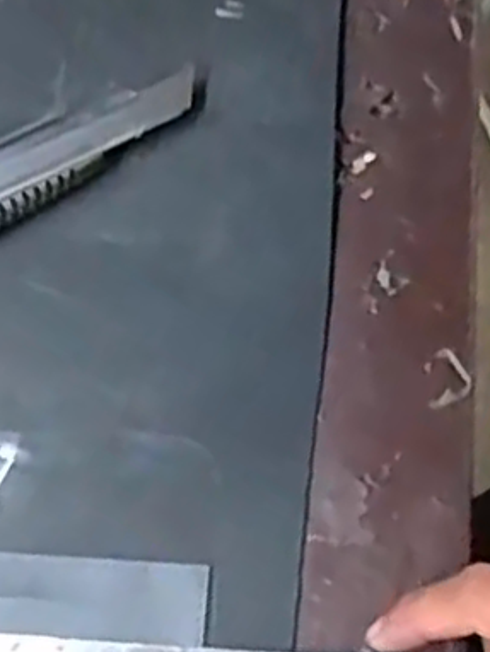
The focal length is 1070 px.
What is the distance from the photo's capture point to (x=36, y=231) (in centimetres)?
42.1

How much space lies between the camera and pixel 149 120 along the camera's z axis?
41.7cm

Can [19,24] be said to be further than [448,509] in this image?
Yes

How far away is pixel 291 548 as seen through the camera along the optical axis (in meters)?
0.38

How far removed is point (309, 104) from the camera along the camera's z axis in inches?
17.03

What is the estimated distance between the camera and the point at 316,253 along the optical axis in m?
0.41

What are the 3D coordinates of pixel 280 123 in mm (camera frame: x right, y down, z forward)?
(14, -81, 428)

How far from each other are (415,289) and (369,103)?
0.08 m

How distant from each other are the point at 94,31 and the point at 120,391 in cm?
15.7

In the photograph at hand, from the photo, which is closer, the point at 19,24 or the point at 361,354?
the point at 361,354

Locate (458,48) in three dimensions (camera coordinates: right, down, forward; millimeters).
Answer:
(89, -115, 447)

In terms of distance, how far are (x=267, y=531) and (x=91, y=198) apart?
0.15 m

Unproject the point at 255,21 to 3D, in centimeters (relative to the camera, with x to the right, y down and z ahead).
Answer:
(0.4, -12.7, 45.0)

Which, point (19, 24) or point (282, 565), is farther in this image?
point (19, 24)

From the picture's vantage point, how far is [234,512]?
0.38 metres

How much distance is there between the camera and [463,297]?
408 millimetres

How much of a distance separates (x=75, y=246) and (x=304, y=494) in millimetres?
132

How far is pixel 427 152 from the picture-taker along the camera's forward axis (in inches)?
16.86

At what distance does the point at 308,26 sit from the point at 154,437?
18.6cm

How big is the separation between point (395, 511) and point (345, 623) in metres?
0.04

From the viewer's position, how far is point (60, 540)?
37.8 centimetres
